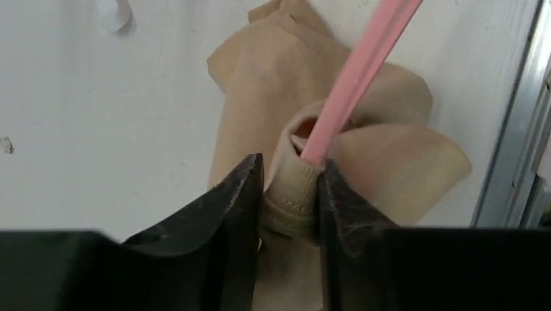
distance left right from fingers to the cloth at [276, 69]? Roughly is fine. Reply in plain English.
My estimate is 2 centimeters left.
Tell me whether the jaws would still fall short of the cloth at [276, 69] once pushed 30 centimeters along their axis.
nope
